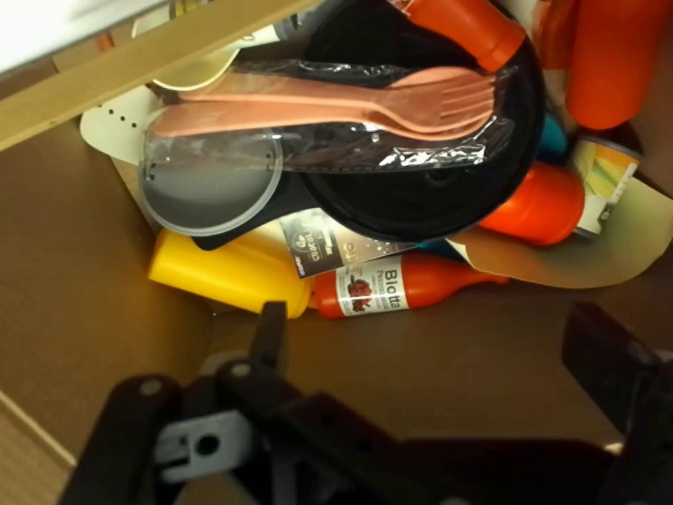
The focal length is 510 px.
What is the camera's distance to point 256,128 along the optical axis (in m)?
0.244

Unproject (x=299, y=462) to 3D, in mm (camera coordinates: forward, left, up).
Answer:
(92, 7, -38)

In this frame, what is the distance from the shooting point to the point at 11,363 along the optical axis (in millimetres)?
178

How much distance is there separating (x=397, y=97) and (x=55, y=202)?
0.532 feet

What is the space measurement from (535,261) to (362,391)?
0.117m

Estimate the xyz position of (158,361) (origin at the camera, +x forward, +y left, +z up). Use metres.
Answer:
(0.277, 0.097, -0.059)

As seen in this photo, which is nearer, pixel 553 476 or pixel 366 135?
pixel 553 476

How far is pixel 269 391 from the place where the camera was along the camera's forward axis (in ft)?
0.348

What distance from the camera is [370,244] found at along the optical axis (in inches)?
11.82

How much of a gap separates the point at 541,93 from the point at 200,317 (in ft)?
0.791

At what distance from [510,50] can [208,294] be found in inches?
8.13

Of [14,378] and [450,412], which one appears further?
[450,412]

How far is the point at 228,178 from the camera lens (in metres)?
0.255

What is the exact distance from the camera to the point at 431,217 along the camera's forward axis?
25.6 cm

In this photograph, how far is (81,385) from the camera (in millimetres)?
212

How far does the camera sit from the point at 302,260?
1.001ft

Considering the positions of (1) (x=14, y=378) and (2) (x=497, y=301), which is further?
(2) (x=497, y=301)

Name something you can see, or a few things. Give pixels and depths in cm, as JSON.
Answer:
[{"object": "slim-necked red bottle", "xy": [391, 284], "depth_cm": 30.4}]
